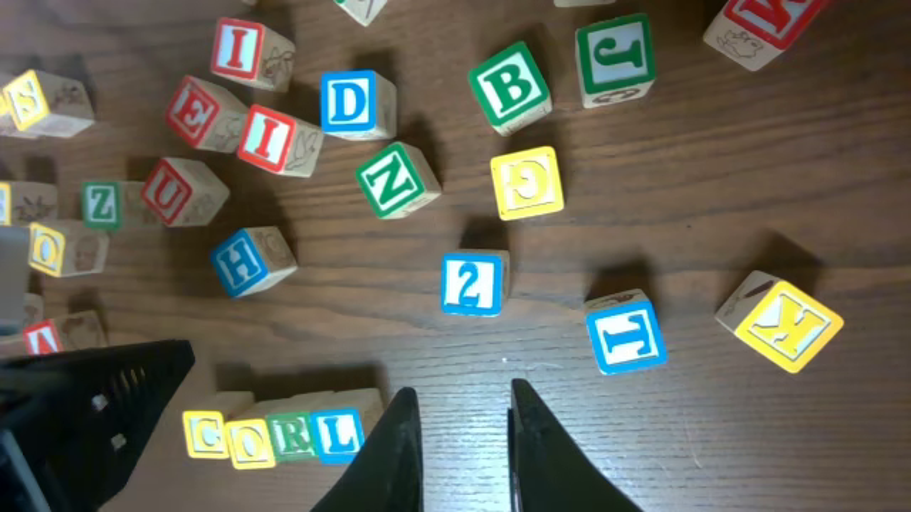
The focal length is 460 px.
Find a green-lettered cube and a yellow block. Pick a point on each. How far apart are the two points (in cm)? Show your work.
Green-lettered cube: at (615, 57), depth ≈ 20.0 cm
Yellow block: at (527, 171), depth ≈ 21.3 cm
Offset across the image ≈ 6.0 cm
Depth offset = 21.3 - 20.0 = 1.3 cm
Straight-line distance = √(offset across the image² + depth offset²) = √(6.0² + 1.3²) = 6.1 cm
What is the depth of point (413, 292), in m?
0.27
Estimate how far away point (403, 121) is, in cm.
25.7
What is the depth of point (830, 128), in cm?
20.8
